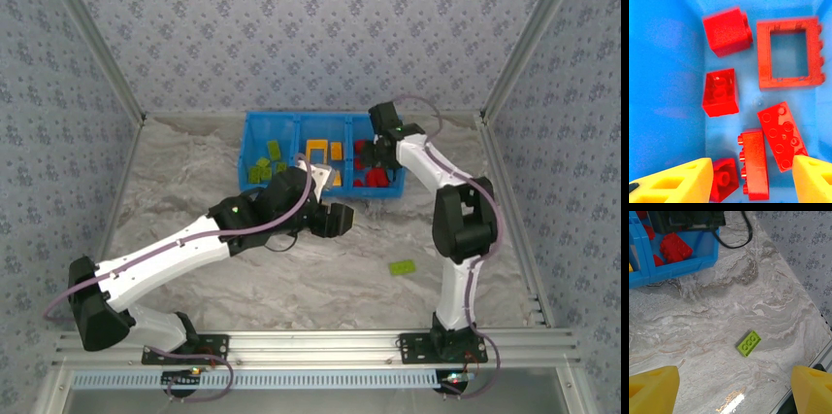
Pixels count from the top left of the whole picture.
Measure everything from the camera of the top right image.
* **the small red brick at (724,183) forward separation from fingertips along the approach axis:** 4.2 cm
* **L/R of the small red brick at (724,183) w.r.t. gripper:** Left
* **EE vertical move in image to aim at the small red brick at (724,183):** Down
